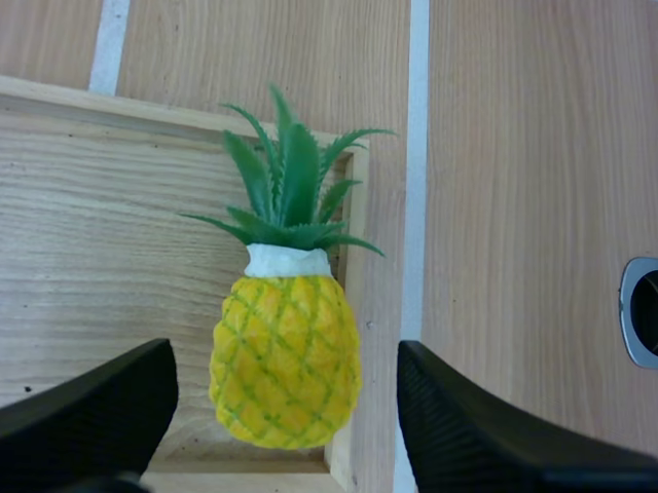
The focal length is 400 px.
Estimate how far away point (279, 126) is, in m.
0.144
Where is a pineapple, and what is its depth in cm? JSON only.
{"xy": [284, 362], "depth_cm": 13.0}
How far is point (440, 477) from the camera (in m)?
0.080
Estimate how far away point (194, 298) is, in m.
0.181
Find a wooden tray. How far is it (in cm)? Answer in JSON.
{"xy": [106, 272], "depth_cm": 17.4}
